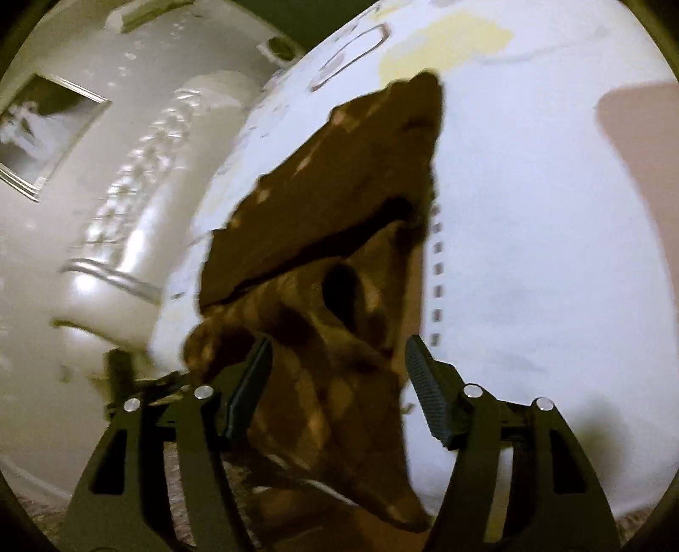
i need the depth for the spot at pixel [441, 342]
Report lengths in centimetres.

12.5

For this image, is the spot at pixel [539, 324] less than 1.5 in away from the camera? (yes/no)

no

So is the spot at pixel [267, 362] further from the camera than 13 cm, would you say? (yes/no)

no

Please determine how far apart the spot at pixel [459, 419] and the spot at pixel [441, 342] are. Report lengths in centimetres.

6.5

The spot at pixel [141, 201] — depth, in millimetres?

918

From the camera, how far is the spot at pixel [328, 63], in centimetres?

58.9

